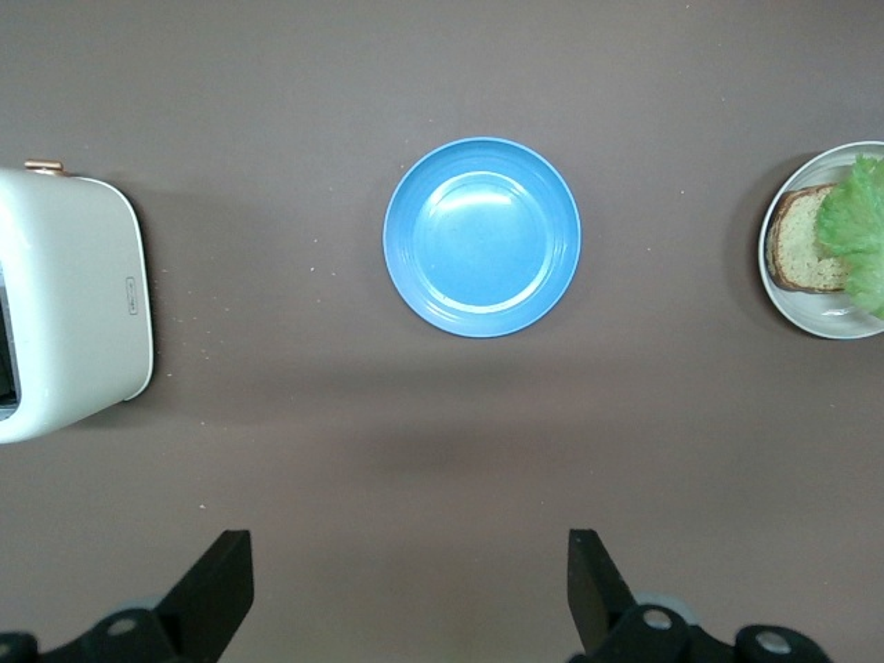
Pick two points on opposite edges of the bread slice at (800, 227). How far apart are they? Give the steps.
Real span: about 10.5 cm
Edge pixels: (794, 190), (811, 291)
Span in the image = sqrt((811 - 794)^2 + (291 - 190)^2) = 102 px
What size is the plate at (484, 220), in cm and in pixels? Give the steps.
Real span: about 20.1 cm
Edge pixels: (482, 137), (482, 336)
Span in the image = 336 - 137 = 199 px
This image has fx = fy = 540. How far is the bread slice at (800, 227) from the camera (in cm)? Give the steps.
Distance from the camera = focal length * real span / span in the image = 540 * 10.5 / 102 = 55.6 cm
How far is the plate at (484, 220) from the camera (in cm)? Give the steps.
Distance from the camera = focal length * real span / span in the image = 540 * 20.1 / 199 = 54.5 cm
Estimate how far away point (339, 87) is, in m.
0.537
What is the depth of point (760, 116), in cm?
54.4
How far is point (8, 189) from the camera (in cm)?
40.4
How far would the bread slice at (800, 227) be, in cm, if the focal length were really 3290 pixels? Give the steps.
Distance from the camera = focal length * real span / span in the image = 3290 * 10.5 / 102 = 338.7 cm
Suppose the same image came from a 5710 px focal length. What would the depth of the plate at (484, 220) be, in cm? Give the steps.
Distance from the camera = focal length * real span / span in the image = 5710 * 20.1 / 199 = 576.7 cm
